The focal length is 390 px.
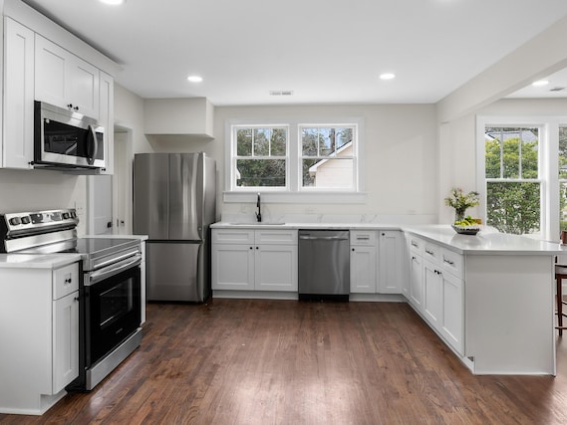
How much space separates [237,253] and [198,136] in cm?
168

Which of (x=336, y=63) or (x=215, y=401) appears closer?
(x=215, y=401)

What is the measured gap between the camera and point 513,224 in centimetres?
509

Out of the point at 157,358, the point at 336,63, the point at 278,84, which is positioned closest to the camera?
the point at 157,358

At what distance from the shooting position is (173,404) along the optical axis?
7.65 feet

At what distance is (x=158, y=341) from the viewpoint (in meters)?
3.34

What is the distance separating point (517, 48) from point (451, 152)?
1.88m

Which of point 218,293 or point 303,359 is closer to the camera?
point 303,359

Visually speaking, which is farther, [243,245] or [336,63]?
[243,245]

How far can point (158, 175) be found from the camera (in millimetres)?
4496

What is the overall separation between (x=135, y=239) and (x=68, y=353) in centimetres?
106

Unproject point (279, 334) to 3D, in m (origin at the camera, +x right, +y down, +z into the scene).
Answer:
(-0.04, 1.11, 3.54)

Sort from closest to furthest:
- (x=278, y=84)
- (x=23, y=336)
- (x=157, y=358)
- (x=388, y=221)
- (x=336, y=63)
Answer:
(x=23, y=336), (x=157, y=358), (x=336, y=63), (x=278, y=84), (x=388, y=221)

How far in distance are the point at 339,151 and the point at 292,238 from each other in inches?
57.7

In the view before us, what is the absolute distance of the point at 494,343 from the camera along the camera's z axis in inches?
109

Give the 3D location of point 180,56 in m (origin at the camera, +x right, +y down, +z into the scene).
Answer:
(-0.91, -1.38, 3.43)

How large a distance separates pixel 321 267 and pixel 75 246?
8.79 ft

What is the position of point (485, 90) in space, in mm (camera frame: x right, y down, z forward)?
(1975, -1198, 3848)

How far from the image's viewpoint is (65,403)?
92.1 inches

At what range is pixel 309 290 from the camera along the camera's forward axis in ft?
15.2

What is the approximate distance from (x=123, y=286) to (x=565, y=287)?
5.18 m

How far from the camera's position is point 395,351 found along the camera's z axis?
316cm

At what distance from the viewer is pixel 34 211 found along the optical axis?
286 centimetres
